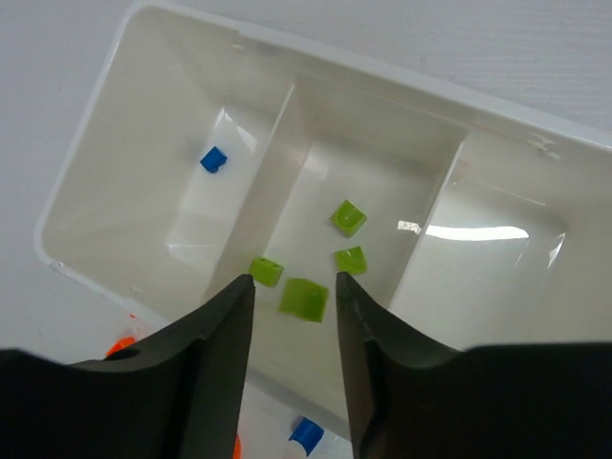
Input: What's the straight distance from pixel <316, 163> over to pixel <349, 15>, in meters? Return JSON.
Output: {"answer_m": 0.106}
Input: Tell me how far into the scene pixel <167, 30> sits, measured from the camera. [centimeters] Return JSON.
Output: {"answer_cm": 19.6}
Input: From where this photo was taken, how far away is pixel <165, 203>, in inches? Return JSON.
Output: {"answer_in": 10.3}
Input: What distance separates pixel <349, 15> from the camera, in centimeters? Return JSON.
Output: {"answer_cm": 25.6}
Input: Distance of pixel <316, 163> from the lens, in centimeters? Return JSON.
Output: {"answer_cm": 24.9}
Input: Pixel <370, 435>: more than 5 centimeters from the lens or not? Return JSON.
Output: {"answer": true}
